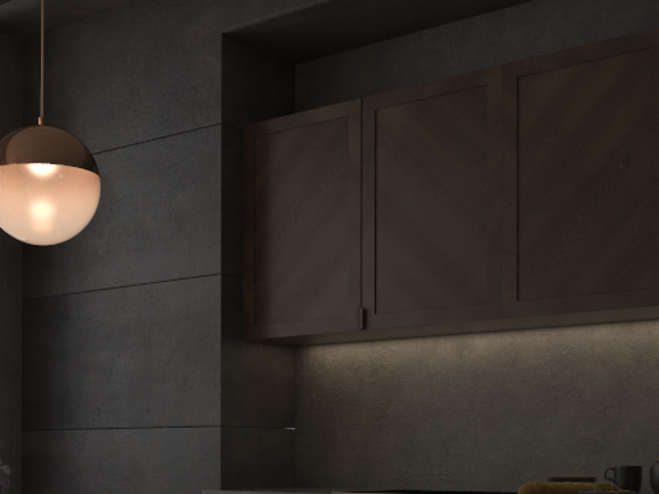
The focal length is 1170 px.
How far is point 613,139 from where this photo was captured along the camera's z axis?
3.96 metres

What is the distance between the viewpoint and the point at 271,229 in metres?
4.71

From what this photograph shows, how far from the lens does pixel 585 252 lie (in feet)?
13.0

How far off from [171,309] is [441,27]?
152cm

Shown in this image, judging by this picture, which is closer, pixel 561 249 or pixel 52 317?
pixel 561 249

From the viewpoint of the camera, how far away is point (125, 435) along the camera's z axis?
15.8 feet

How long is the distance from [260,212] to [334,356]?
67cm

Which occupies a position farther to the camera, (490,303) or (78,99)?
(78,99)

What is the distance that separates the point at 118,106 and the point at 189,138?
18.0 inches

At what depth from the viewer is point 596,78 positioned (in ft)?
13.2

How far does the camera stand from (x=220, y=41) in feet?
15.8

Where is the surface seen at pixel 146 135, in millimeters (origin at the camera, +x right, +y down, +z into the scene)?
(-767, -462, 4979)

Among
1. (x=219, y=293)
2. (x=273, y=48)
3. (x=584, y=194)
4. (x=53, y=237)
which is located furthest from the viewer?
(x=273, y=48)

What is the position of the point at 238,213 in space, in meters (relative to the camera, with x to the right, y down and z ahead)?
(-0.36, -0.13, 4.77)

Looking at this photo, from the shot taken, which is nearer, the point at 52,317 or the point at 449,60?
the point at 449,60

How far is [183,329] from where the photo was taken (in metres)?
4.72

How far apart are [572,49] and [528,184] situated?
0.44 metres

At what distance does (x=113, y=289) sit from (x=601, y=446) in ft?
6.92

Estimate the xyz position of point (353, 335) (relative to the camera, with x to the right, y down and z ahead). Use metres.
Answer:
(0.10, 0.34, 4.58)

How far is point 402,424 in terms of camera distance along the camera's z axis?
4.63m

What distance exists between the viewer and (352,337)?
4.62m

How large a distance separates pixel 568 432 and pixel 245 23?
6.54ft

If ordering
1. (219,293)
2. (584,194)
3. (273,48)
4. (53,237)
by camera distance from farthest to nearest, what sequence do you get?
(273,48) > (219,293) > (584,194) > (53,237)
